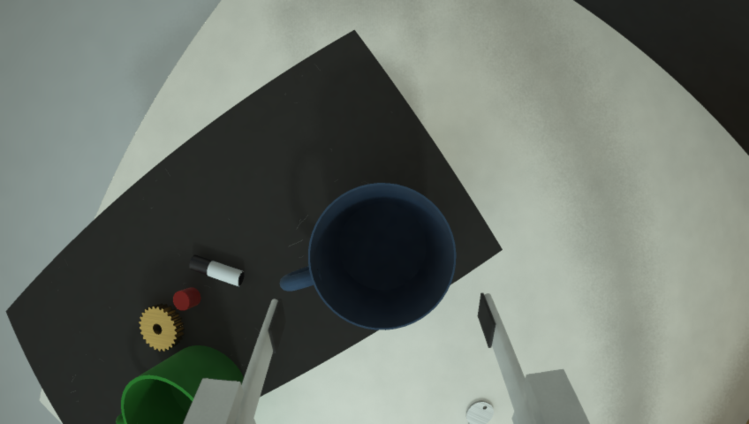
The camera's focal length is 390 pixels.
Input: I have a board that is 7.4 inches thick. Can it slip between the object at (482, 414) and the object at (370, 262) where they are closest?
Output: no
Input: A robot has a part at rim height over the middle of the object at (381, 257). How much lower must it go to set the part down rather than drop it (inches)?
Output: 4.2 inches
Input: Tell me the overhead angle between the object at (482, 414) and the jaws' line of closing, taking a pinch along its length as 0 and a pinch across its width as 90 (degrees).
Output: 49°
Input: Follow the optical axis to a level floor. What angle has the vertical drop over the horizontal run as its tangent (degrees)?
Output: 88°
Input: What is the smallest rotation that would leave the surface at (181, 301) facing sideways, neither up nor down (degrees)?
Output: 90°
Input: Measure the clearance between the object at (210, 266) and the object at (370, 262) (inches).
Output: 2.4 inches
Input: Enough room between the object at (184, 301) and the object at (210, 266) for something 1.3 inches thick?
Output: no
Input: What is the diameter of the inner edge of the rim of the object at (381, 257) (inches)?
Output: 3.2 inches
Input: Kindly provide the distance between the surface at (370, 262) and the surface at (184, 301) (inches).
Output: 6.6 inches
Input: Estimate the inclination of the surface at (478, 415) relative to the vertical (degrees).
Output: 90°
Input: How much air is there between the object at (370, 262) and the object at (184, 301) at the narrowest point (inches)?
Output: 4.1 inches
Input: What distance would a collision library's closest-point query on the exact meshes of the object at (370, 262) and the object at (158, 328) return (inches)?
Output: 5.3 inches
